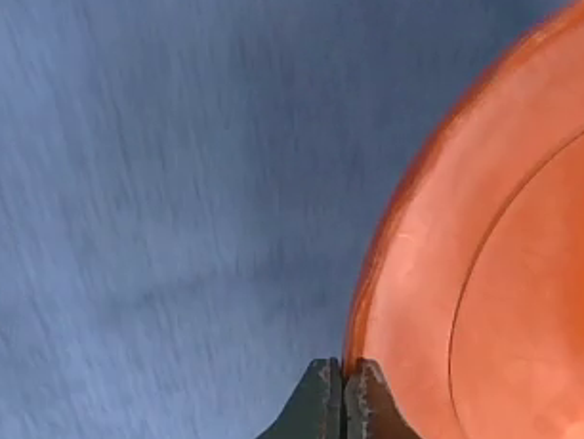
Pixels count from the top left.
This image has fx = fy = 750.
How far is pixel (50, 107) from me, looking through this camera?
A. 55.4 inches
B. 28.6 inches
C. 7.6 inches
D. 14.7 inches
C

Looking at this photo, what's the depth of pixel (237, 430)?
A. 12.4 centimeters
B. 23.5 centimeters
B

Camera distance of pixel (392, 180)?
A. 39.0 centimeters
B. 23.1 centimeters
B

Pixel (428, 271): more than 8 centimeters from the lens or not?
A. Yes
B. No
A

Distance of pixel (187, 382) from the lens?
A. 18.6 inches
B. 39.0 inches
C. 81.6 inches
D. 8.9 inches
D

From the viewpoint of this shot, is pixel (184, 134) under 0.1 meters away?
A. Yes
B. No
B

